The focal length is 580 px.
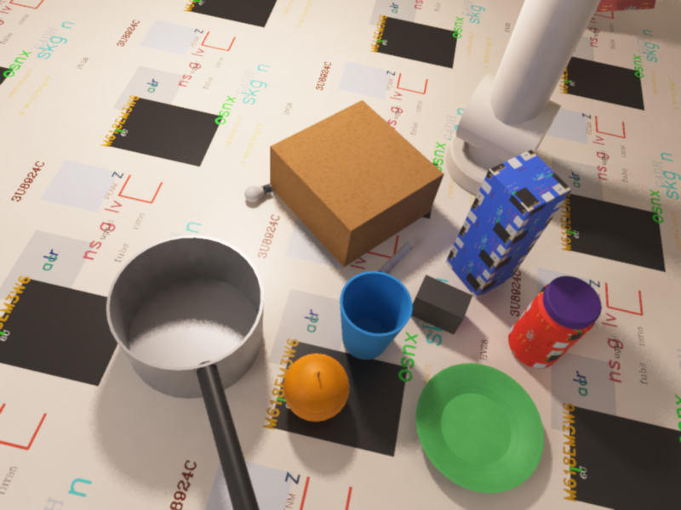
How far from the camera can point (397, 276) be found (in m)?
0.798

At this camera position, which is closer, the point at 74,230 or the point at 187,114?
the point at 74,230

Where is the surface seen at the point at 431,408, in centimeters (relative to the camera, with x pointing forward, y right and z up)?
(68.8, 10.8, -18.3)

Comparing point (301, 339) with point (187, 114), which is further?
point (187, 114)

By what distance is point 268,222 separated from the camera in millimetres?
827

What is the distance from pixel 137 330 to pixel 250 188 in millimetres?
252

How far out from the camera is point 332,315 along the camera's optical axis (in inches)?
29.75

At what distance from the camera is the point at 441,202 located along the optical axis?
87.9 centimetres

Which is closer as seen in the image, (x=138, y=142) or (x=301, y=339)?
(x=301, y=339)

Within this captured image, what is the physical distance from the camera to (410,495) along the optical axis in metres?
0.643

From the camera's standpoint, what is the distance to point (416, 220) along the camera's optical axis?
854 millimetres

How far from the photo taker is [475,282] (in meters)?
0.775

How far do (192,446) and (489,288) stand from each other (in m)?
0.431

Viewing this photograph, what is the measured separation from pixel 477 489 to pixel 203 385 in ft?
1.049

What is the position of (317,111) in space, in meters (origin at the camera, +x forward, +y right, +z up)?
(0.959, -0.037, 0.238)

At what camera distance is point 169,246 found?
2.271 feet

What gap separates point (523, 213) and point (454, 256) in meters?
0.169

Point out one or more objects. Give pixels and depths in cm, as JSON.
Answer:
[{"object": "box", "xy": [353, 180], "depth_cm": 77.0}, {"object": "plate", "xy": [479, 427], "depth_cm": 68.9}, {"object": "pot", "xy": [192, 325], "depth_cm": 72.4}, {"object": "cup", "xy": [373, 313], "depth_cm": 74.3}]
